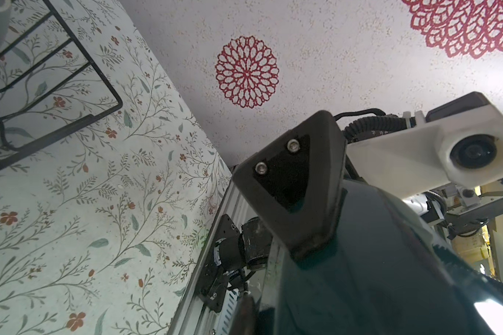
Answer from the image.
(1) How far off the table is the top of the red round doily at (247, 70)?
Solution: It reaches 22.3 cm.
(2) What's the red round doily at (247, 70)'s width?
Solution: Just about 16.4 cm.
